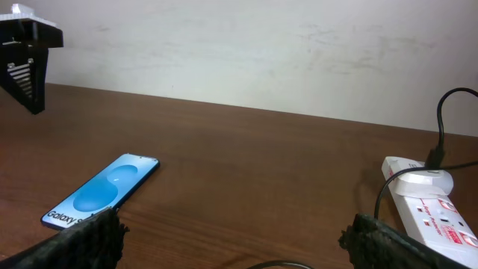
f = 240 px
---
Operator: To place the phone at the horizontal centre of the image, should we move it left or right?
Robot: right
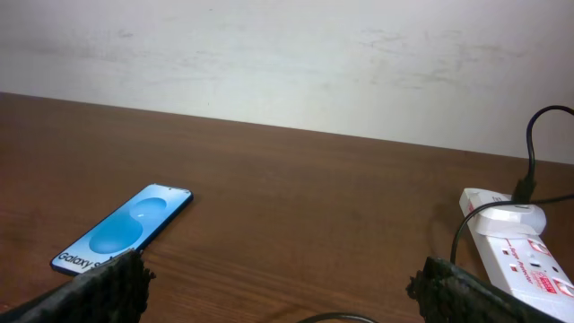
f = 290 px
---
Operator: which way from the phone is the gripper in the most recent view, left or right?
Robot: right
